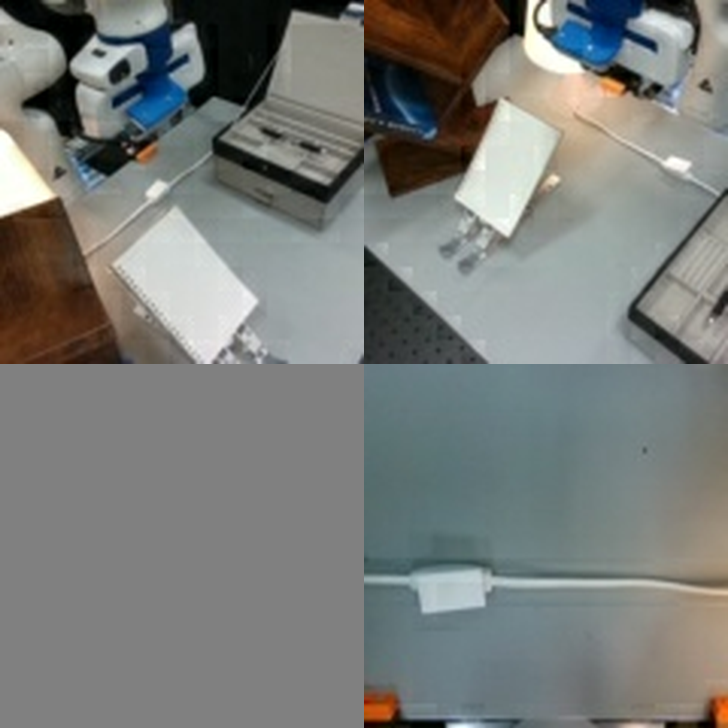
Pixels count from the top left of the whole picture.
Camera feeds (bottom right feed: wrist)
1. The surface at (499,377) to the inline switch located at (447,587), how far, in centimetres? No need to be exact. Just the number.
14
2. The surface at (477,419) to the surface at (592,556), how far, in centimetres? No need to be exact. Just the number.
12
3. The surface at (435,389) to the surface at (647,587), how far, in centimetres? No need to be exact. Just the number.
20
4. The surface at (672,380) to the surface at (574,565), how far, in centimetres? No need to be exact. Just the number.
14
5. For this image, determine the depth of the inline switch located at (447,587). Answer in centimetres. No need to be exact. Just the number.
32
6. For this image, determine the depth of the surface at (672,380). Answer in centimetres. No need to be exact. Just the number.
30
